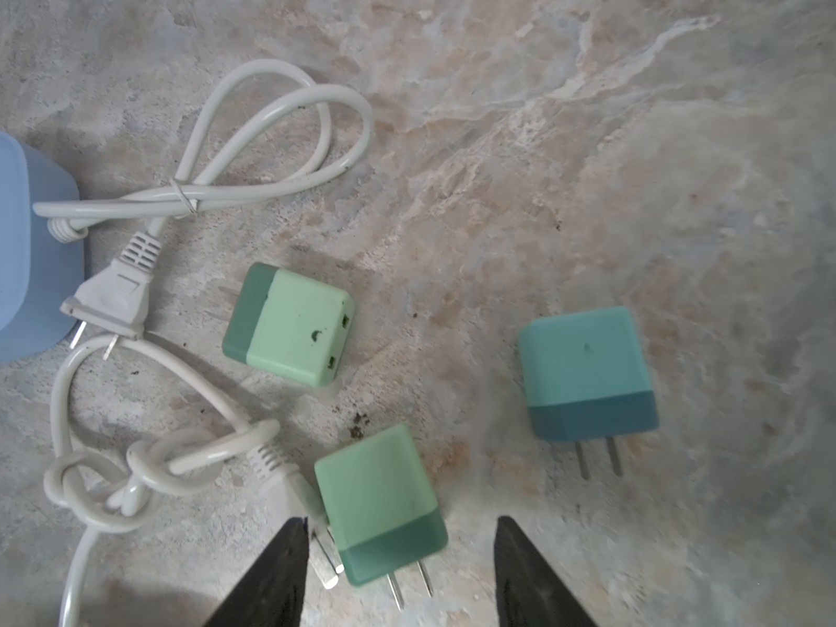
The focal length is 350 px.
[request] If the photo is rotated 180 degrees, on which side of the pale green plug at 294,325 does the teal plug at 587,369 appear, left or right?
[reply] left
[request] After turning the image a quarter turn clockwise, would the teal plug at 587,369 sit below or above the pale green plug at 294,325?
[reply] below
